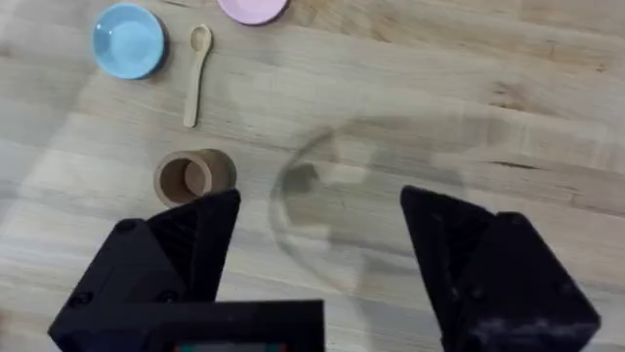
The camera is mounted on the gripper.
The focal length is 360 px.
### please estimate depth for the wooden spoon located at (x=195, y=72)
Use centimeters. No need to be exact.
39

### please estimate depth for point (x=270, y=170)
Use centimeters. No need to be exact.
40

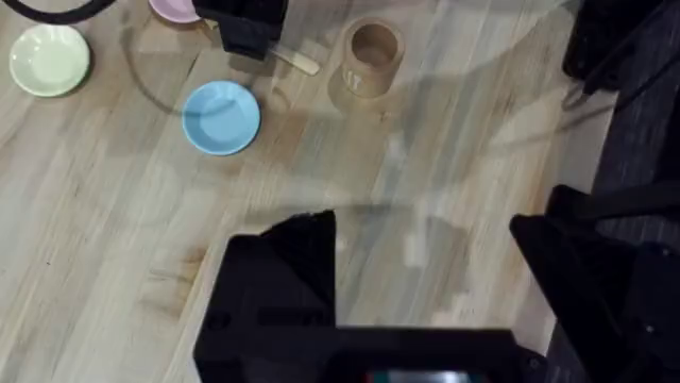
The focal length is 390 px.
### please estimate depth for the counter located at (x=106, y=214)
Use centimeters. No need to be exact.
39

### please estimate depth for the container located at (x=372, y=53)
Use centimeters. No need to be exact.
40

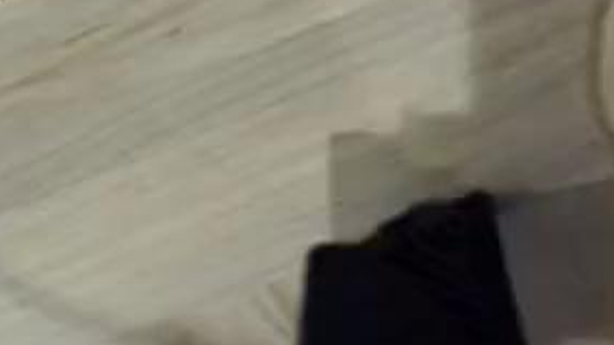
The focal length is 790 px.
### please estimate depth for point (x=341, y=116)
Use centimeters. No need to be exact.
20

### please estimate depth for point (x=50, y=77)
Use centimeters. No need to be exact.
20

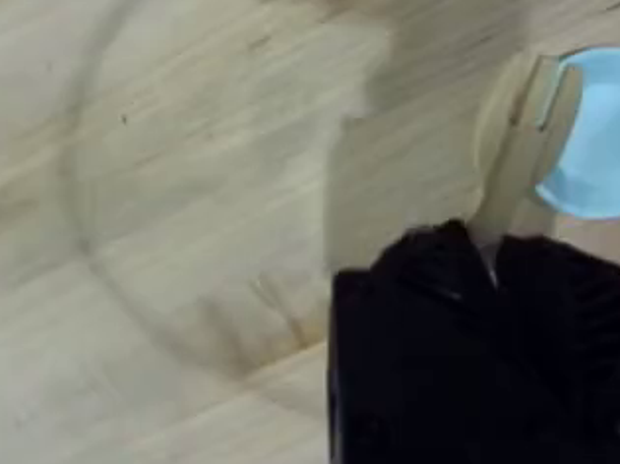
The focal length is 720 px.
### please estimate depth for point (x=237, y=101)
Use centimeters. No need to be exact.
34

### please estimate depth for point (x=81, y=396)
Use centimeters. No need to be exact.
38

